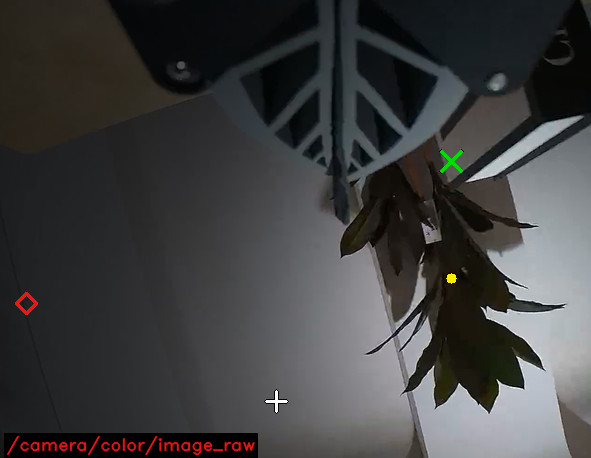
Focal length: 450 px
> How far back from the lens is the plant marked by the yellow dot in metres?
1.29
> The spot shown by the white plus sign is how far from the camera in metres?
1.68
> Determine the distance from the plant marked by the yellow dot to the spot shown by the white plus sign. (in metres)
0.85
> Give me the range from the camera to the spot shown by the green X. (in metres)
0.34
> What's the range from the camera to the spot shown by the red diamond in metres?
1.62
